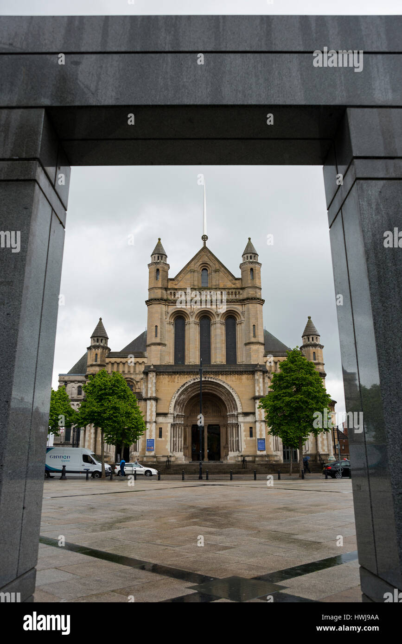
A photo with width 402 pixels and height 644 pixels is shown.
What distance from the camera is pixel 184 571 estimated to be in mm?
5355

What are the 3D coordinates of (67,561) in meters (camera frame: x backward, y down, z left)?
(-6.01, 3.25, 1.81)

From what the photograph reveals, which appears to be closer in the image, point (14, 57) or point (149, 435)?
point (14, 57)

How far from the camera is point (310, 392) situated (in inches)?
1232

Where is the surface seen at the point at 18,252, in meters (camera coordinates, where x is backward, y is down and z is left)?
(-4.02, -0.63, 1.65)

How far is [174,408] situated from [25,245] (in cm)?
3839

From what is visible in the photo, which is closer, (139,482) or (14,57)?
(14,57)

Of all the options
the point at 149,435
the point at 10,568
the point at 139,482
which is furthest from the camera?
the point at 149,435

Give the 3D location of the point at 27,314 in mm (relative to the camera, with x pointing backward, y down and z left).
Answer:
(-4027, -65, 1573)

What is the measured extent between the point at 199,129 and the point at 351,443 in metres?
3.60

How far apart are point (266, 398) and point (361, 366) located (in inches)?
1151

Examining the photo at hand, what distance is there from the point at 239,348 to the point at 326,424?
46.3 ft

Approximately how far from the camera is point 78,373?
202ft

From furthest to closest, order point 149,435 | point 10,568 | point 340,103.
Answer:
point 149,435, point 340,103, point 10,568

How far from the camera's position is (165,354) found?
43469mm

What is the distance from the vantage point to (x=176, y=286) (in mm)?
45938

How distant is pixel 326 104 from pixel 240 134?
3.06 feet

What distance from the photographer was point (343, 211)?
4.67 metres

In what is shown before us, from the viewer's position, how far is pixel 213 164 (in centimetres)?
545

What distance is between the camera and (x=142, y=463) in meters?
39.5

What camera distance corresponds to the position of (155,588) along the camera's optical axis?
4.64 m

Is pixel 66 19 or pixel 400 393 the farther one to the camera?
pixel 66 19

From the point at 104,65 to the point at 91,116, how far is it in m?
0.51
